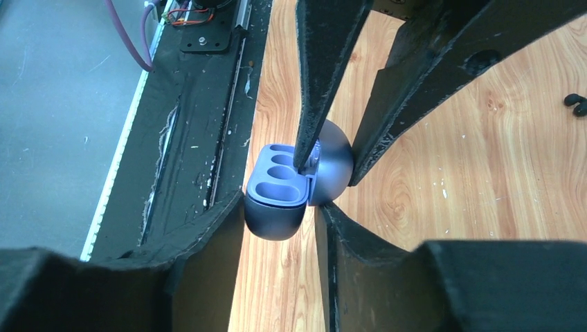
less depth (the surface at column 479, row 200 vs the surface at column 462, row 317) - The surface at column 462, row 317
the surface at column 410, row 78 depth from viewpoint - 96 millimetres
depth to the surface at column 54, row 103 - 405 millimetres
